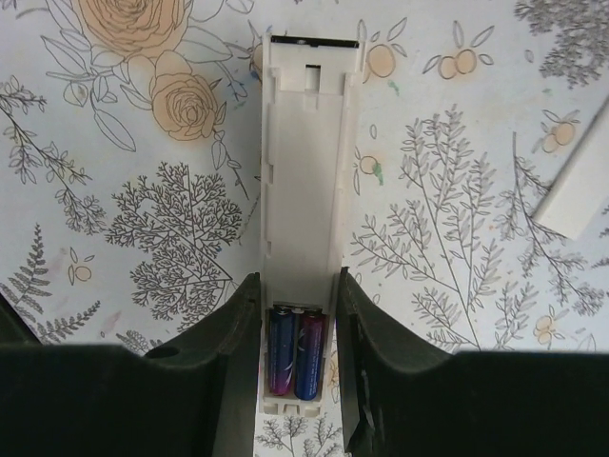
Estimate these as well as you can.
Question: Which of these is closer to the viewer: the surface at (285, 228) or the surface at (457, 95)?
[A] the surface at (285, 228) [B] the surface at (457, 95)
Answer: [A] the surface at (285, 228)

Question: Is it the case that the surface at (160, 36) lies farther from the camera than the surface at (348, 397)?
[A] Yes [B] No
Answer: [A] Yes

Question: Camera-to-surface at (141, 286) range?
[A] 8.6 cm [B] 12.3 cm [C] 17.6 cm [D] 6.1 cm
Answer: [C] 17.6 cm

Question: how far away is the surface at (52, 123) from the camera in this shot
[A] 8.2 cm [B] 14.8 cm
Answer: [B] 14.8 cm

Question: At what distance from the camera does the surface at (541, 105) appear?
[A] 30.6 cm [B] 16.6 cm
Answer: [B] 16.6 cm

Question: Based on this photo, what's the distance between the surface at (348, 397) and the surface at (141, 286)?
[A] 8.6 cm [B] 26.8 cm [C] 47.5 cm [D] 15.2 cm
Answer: [D] 15.2 cm

